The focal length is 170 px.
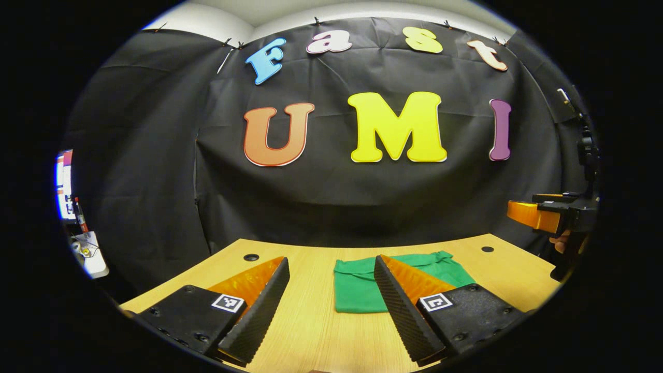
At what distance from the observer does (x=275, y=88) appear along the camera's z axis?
58.4cm

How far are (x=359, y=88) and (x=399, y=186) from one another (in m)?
0.444

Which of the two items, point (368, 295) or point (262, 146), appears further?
point (262, 146)

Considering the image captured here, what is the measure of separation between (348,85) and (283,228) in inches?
27.68

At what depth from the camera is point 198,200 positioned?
63.3cm

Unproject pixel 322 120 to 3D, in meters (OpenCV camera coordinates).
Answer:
(-0.028, -0.290, 0.567)

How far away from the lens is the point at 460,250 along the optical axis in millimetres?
419

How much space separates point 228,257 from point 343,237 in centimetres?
43.4

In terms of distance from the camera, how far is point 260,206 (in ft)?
2.101

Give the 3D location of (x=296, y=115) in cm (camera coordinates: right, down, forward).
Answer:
(-13.2, -32.6, 57.8)

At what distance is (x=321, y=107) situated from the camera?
1.852 feet

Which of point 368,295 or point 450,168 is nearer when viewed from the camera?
point 368,295

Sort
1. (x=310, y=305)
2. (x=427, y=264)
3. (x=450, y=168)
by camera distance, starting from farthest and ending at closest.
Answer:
(x=450, y=168) > (x=427, y=264) > (x=310, y=305)

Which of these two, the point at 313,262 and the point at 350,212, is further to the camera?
the point at 350,212

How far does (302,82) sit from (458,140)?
674 mm

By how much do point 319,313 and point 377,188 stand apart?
458 millimetres

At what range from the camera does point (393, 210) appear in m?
0.551

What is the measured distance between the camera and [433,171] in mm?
497

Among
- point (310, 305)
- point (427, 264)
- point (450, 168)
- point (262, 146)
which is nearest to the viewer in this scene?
point (310, 305)

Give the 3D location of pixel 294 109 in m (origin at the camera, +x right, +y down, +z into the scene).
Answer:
(-0.141, -0.360, 0.578)

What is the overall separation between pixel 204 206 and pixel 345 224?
0.682 metres

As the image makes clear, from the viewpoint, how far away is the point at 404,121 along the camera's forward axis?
0.493 meters

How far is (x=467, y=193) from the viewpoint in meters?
0.490
